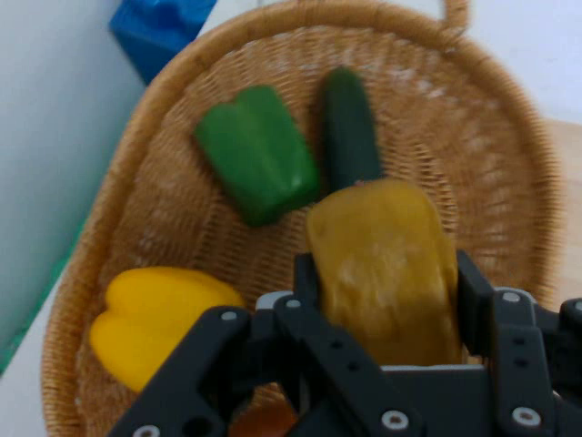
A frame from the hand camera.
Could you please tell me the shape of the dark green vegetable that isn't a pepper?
It is long and rounded, like a cylinder.
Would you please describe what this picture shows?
A black gripper holds a dark yellow, pepper-like object over a wicker basket containing a green pepper, a yellow pepper and a cucumber-like vegetable.
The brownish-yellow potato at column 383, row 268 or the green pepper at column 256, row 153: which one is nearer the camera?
the brownish-yellow potato
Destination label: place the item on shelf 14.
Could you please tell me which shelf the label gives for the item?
Shelf 14.
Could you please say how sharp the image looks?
Somewhat blurry and soft.
